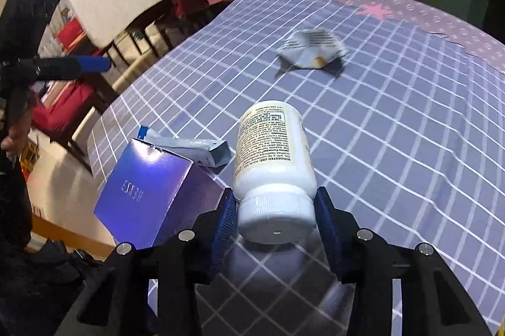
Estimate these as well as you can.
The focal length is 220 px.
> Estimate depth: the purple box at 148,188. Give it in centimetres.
12.3
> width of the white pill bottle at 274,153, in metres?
0.043
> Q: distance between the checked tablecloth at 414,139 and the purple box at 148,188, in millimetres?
210
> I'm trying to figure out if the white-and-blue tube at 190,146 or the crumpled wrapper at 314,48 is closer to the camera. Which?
white-and-blue tube
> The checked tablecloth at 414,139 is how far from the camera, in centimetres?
15.7
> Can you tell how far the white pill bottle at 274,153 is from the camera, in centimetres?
11.2
